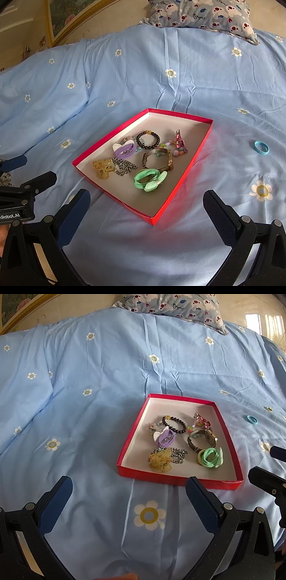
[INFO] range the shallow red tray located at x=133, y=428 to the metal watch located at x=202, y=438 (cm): 15.3
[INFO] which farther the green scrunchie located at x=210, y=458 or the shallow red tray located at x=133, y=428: shallow red tray
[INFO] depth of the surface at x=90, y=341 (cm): 48.9
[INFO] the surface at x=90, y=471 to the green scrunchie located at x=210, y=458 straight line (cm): 22.6
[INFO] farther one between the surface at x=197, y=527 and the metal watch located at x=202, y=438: metal watch located at x=202, y=438
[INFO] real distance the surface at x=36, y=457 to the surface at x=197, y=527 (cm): 39.3
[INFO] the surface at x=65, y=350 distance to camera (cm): 50.6
